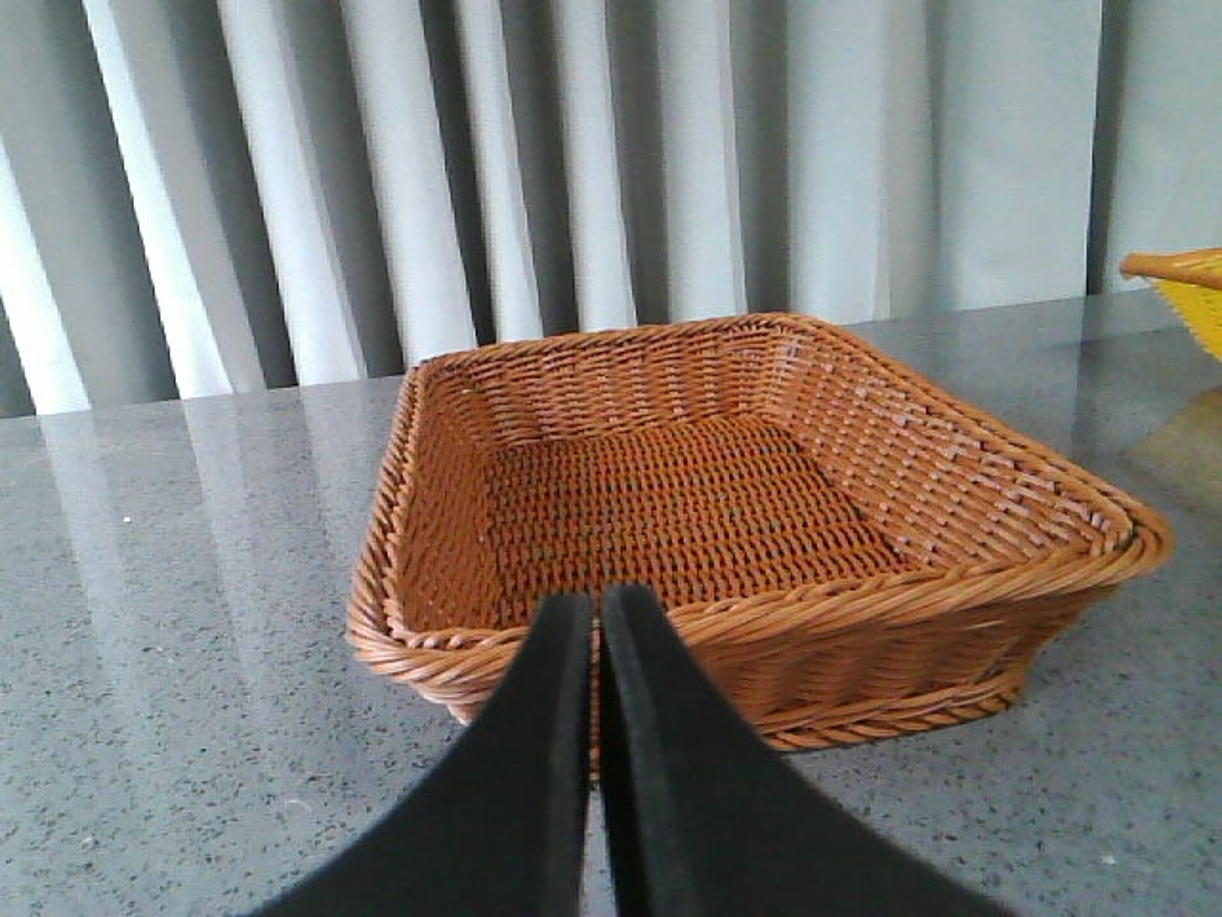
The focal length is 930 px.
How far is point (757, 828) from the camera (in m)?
0.066
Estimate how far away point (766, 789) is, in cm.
7.1
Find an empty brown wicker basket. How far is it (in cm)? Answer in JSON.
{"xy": [955, 583], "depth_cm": 25.2}
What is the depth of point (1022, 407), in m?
0.567
